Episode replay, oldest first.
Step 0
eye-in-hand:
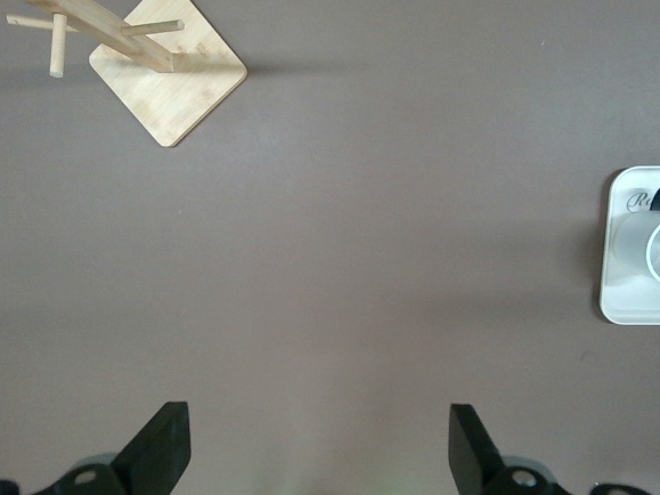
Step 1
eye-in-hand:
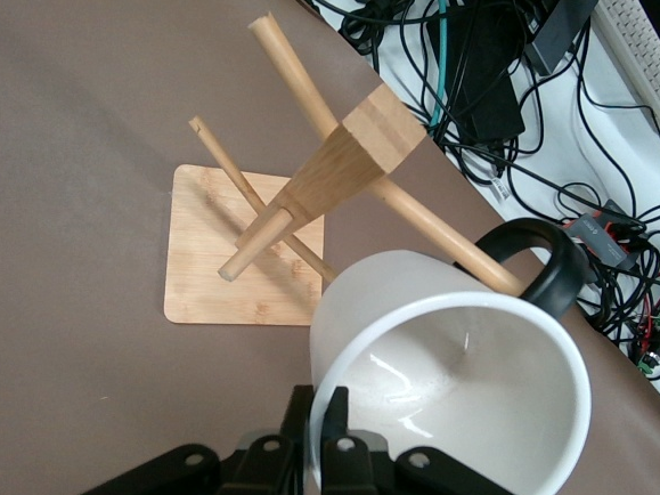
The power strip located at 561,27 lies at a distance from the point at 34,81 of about 0.657 meters.
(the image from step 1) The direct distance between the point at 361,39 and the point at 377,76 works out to 0.048 meters.
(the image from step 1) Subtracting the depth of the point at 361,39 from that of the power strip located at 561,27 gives 0.081 meters.
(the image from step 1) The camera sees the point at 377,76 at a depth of 0.543 meters.
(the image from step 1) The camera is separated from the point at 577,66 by 0.677 meters.
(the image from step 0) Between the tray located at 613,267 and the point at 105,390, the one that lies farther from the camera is the point at 105,390.
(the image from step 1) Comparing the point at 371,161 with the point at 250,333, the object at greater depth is the point at 250,333.
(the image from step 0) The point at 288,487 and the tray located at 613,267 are 0.596 meters apart.
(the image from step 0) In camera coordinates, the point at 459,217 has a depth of 0.617 meters.
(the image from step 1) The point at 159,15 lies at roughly 0.478 meters from the camera.
